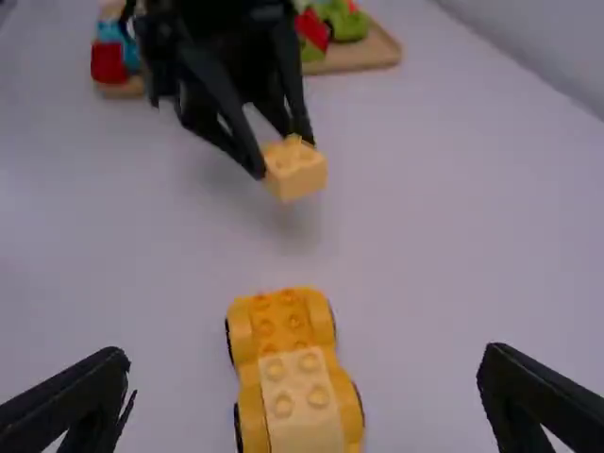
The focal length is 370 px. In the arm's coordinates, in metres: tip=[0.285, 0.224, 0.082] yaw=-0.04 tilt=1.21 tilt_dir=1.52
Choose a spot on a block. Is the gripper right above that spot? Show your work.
Block: pixel (296, 167)
Spot straight below the gripper: (298, 446)
Gap right in the picture ≈ -0.003 m
Gap up in the picture ≈ 0.125 m
Picture right, in the arm's axes = (cos(yaw), sin(yaw)) = (cos(-0.04), sin(-0.04)) = (0.999, -0.040)
Picture up, in the arm's axes = (-sin(yaw), cos(yaw)) = (0.040, 0.999)
Move = gap right × picture right + gap up × picture up = -0.003 × (0.999, -0.040) + 0.125 × (0.040, 0.999) = (0.002, 0.125) m
Goal = tip + move = (0.285, 0.224) + (0.002, 0.125) = (0.287, 0.349) m
Length of the move = √(0.002² + 0.125²) = 0.125 m
Lined up (within 0.02 m)? 0.125 ≥ 0.02, so no
